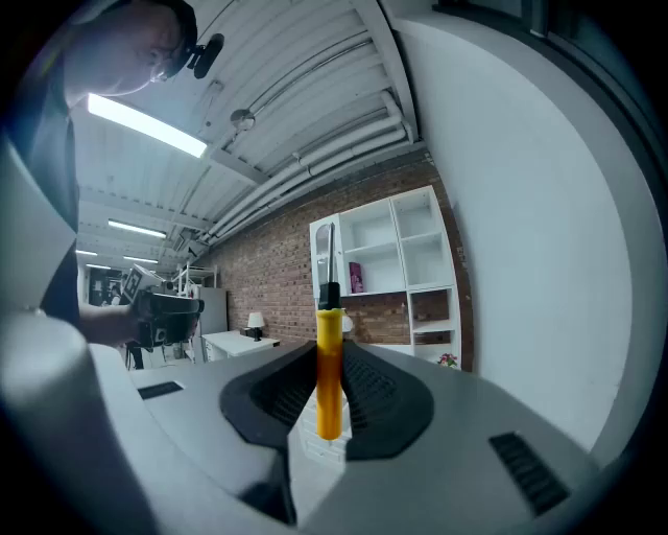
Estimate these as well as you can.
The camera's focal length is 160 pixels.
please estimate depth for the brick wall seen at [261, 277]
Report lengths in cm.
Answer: 220.1 cm
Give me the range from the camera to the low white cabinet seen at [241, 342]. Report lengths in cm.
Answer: 176.0 cm
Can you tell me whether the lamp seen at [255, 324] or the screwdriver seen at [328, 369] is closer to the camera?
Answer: the screwdriver
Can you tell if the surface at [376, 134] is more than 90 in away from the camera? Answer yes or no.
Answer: no
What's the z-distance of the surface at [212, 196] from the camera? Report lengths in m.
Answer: 2.202 m
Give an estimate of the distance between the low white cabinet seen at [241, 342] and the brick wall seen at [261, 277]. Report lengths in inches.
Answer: 37.1 in
